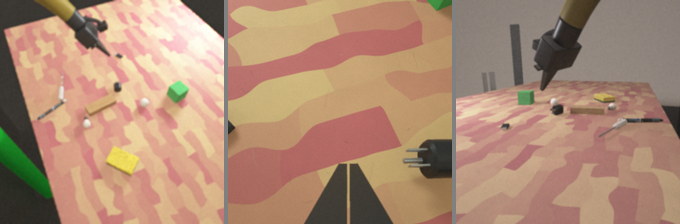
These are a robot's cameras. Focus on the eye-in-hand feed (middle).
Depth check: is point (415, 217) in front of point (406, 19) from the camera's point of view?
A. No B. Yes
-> B. Yes
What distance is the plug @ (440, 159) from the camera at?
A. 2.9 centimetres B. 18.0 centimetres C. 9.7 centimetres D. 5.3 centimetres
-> B. 18.0 centimetres
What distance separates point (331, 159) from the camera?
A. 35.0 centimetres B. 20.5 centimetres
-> B. 20.5 centimetres
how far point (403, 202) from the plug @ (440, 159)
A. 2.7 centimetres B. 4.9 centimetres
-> B. 4.9 centimetres
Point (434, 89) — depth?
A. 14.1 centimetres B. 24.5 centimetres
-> B. 24.5 centimetres
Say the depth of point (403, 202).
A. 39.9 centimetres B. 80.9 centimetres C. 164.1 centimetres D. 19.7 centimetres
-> D. 19.7 centimetres
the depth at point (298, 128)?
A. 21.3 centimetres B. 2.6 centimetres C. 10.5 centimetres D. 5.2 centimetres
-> A. 21.3 centimetres
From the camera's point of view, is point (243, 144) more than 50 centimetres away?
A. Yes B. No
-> B. No
